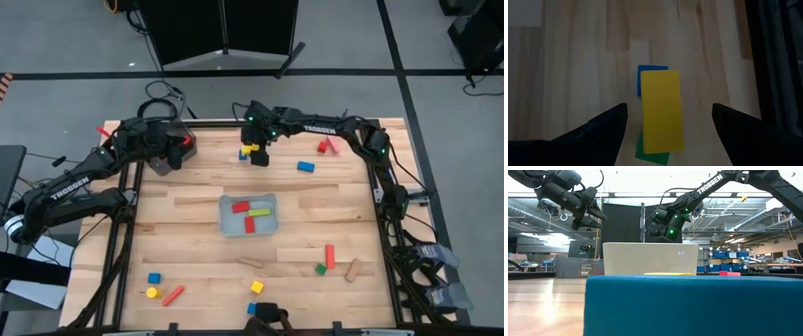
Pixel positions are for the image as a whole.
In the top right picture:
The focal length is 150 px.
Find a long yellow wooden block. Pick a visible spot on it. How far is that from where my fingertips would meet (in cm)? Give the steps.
Where the fingertips would meet: pixel (671, 109), depth ≈ 10.9 cm
Long yellow wooden block: pixel (661, 110), depth ≈ 11.3 cm
Ahead = object depth − fingertip depth = 11.3 − 10.9 = 0.4 cm
Right of the fingertips ≈ -0.7 cm
Down from the fingertips ≈ 0.2 cm
Distance = √(ahead² + right² + down²) = √(0.4² + (-0.7)² + 0.2²) = 0.8 cm
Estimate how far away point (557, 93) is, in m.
0.163
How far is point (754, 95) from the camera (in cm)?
18.7
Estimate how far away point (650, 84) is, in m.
0.115
